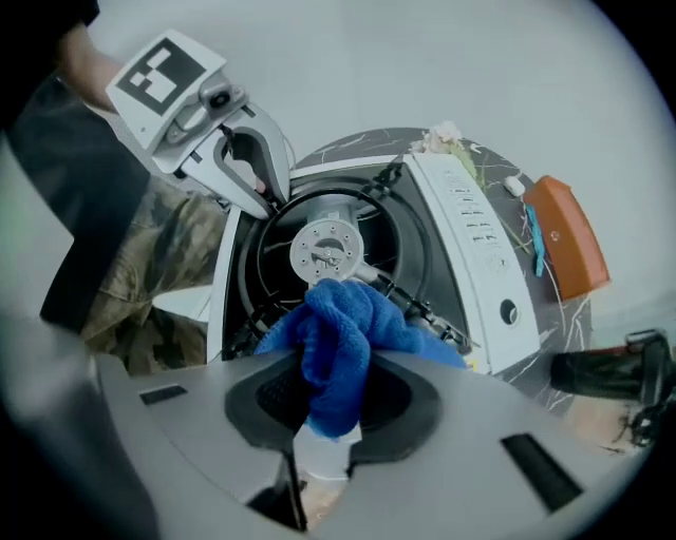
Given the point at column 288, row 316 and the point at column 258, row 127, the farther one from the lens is the point at column 258, row 127.
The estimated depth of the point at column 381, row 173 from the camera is 6.5 inches.
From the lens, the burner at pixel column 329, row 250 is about 5.8 inches away.
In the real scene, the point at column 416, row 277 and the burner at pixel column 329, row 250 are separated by 3.2 inches, point to point.
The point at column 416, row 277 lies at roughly 4.7 inches from the camera.
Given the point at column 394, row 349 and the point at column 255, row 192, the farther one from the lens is the point at column 255, row 192.
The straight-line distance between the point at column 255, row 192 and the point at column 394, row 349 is 6.8 inches.
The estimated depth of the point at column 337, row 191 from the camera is 6.3 inches.
